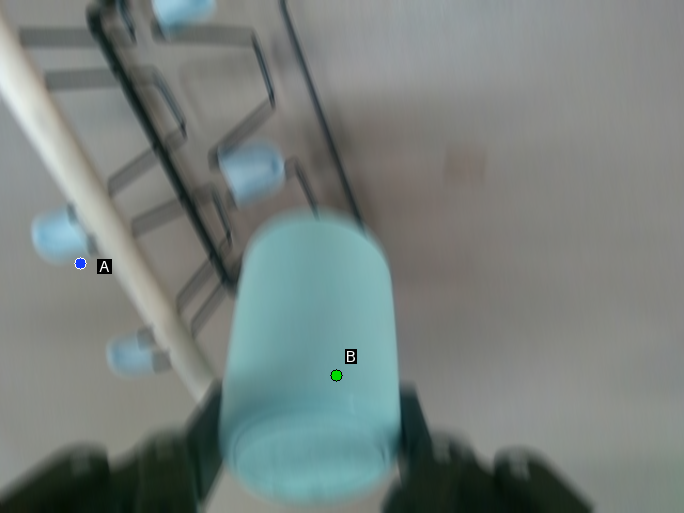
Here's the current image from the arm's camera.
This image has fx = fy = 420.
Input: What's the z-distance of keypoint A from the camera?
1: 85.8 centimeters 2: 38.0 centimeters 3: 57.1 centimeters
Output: 2
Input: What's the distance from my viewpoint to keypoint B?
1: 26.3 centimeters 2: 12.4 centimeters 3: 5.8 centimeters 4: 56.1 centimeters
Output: 2
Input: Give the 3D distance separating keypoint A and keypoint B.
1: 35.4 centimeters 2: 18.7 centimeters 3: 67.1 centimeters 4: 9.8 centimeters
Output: 1
